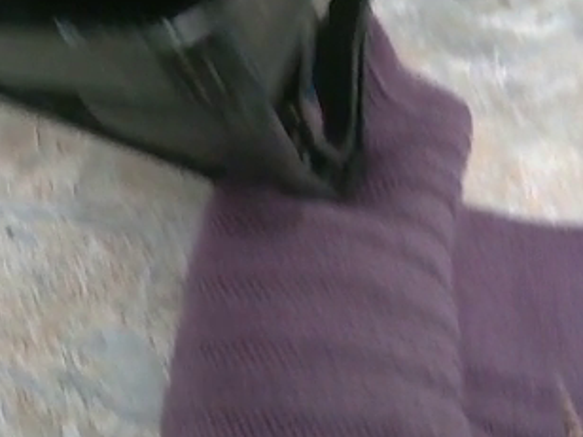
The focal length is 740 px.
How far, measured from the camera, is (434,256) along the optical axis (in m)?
0.138

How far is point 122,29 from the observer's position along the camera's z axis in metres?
0.063

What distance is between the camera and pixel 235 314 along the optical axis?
4.75 inches

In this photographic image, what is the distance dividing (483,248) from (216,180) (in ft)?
0.229

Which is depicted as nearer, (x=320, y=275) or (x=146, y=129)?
(x=146, y=129)

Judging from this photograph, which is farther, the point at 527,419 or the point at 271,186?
the point at 527,419

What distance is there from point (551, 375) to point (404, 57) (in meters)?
0.096

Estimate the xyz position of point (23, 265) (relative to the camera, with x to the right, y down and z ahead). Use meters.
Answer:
(-0.055, 0.010, 0.149)

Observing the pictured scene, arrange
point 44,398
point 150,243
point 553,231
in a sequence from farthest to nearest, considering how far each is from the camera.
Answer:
point 553,231 → point 150,243 → point 44,398

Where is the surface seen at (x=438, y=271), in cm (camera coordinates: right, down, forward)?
(2.6, 1.0, 13.7)

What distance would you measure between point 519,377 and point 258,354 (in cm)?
6.8

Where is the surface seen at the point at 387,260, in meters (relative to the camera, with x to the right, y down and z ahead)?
(0.016, 0.007, 0.129)

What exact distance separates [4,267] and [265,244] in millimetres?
59

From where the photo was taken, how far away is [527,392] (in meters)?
0.156

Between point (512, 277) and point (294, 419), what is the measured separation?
78 millimetres

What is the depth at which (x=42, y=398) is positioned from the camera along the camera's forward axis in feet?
0.452

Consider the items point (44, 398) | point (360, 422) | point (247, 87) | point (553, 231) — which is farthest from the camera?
point (553, 231)

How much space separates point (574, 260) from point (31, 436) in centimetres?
12.5

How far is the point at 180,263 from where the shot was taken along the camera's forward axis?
16.0 cm

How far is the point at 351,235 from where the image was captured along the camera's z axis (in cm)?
12.8

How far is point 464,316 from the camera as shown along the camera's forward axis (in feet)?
0.529

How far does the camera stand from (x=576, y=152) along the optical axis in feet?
0.686

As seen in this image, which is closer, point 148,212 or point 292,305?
point 292,305
